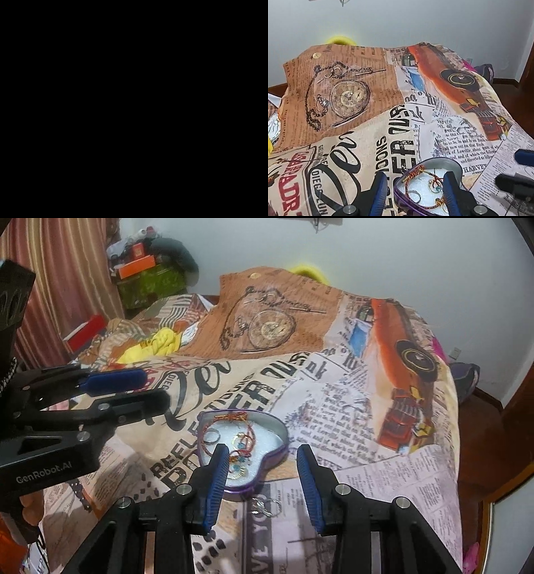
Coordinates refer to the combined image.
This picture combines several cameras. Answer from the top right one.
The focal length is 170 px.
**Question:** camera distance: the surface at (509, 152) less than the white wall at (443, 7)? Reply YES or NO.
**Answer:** YES.

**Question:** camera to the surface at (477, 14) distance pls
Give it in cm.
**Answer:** 135.0 centimeters.

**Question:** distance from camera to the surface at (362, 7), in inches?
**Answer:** 45.0 inches.

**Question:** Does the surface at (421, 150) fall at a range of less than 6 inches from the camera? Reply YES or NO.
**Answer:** NO.

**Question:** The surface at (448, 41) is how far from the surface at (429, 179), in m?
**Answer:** 1.506 meters.

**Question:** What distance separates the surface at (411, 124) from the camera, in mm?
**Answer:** 346 millimeters.

